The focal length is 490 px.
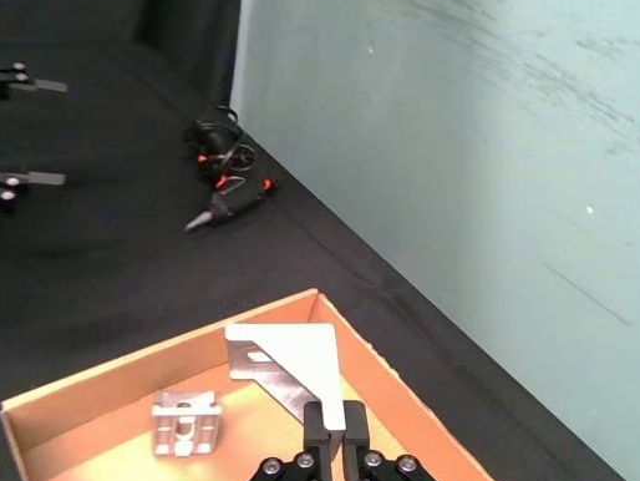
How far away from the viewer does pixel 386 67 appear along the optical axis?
75.0cm

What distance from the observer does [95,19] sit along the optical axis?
0.754m

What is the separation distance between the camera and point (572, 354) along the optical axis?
24.82 inches

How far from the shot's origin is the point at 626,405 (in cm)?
59.5

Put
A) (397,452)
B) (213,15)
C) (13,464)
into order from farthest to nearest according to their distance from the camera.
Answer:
(213,15) → (397,452) → (13,464)

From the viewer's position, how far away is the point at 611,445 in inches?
24.46

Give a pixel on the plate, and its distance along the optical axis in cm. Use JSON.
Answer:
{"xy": [288, 366], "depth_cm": 15.2}

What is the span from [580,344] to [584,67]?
1.074 feet

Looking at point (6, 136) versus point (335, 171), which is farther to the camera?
point (335, 171)

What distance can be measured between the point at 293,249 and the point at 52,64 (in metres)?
0.410

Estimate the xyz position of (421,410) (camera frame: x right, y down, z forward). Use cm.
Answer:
(6.1, 10.3, 29.8)

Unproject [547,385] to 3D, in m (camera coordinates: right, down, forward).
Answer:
(0.305, 0.195, 0.670)

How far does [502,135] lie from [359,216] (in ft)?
0.996

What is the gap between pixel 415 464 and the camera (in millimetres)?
134

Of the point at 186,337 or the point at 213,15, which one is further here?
the point at 213,15

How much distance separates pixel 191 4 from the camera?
852 mm

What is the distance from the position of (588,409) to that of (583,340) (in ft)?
0.309

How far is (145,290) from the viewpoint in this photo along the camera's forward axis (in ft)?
1.166
